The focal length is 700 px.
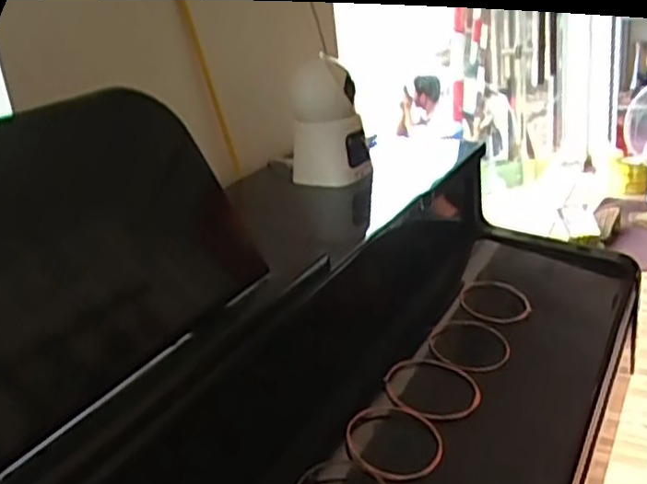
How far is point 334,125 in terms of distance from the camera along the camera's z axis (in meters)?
0.709

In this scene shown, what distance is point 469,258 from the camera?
0.840 m

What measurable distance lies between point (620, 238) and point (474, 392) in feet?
6.726

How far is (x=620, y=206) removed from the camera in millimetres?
2361

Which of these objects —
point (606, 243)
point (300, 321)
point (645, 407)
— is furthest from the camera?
point (606, 243)

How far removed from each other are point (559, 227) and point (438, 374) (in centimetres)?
183.3

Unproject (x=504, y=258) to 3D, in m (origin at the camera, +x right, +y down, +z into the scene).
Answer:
(0.208, 0.018, 0.802)

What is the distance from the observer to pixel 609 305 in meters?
0.776

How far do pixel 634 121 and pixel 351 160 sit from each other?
1934mm

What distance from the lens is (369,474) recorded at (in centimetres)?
47.8

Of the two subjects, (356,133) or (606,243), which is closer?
(356,133)

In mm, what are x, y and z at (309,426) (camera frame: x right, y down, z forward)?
(-12, 156, 589)

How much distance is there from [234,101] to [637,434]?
3.969ft

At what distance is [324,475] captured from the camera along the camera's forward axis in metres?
0.476

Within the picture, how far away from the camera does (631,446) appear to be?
1.507 meters

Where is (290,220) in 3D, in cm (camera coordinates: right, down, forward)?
(-3.7, -2.4, 78.7)

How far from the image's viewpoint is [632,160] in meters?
2.546

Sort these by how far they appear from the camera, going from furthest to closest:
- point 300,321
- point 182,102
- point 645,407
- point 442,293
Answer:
1. point 645,407
2. point 442,293
3. point 182,102
4. point 300,321

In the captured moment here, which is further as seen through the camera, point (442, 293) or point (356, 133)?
point (442, 293)

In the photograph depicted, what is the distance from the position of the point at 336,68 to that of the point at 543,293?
0.342m

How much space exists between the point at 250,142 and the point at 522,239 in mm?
340

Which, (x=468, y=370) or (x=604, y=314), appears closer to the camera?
(x=468, y=370)

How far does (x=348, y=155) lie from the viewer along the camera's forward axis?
0.716 meters
